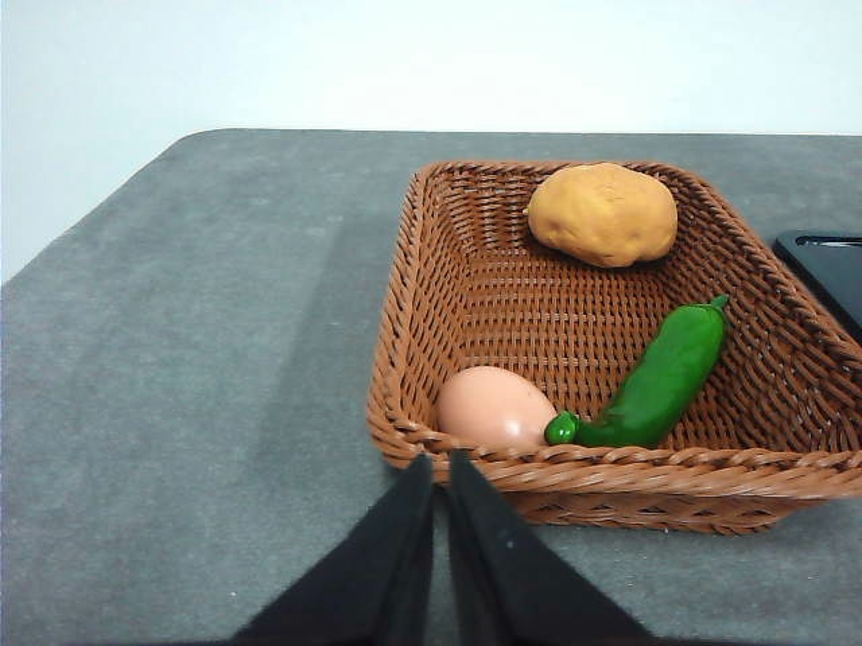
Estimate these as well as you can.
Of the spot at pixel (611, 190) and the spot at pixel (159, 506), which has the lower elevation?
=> spot at pixel (159, 506)
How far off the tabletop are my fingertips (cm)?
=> 11.3
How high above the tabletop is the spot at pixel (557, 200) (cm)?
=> 6.1
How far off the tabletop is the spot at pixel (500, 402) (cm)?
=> 4.8
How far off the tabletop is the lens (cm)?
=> 20.6
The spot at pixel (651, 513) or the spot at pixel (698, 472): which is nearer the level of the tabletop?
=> spot at pixel (651, 513)
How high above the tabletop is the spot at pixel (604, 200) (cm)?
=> 6.5
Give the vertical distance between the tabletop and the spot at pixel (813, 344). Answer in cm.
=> 5.6
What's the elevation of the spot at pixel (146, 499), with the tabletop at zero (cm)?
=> 0.0
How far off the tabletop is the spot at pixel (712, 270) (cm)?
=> 4.1
